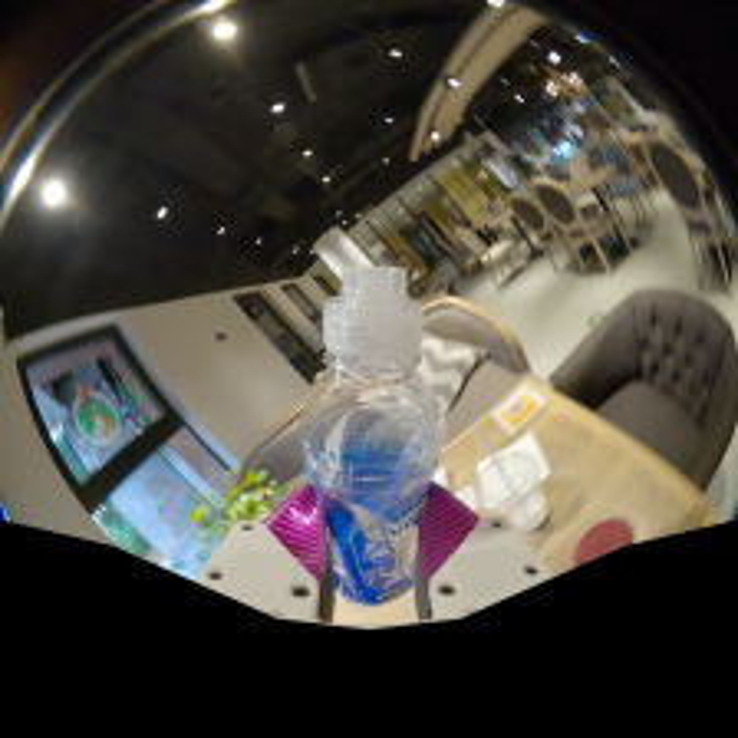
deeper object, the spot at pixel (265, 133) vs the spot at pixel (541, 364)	spot at pixel (265, 133)
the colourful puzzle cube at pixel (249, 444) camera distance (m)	not visible
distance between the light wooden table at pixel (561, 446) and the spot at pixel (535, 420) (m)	0.10
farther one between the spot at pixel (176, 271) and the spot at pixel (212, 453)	spot at pixel (176, 271)
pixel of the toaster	no toaster visible
